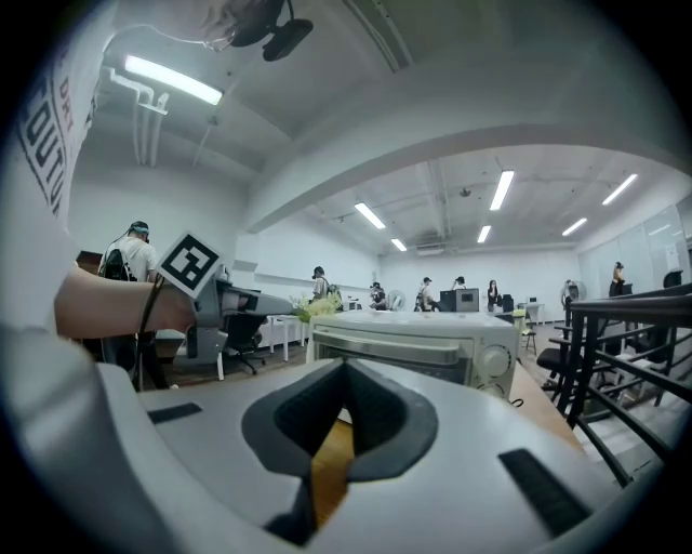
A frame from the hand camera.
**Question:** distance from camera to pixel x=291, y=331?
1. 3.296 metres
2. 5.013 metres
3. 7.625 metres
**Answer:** 1

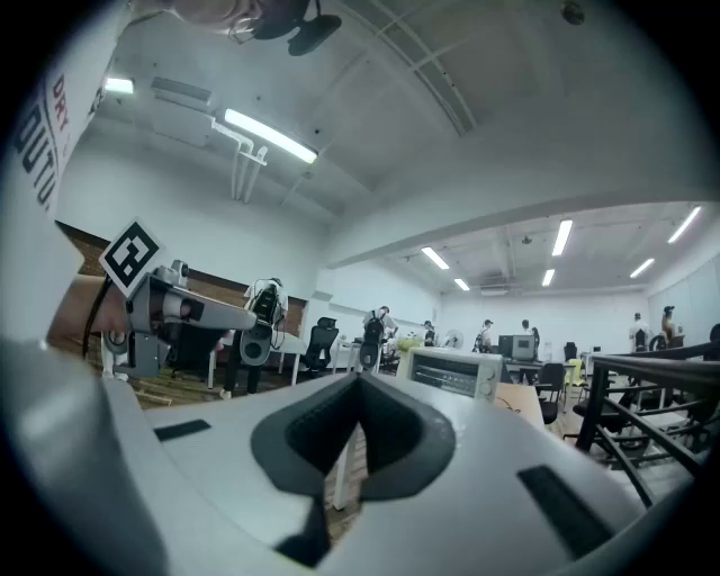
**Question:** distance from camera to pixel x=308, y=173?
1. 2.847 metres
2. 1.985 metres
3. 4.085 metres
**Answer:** 2

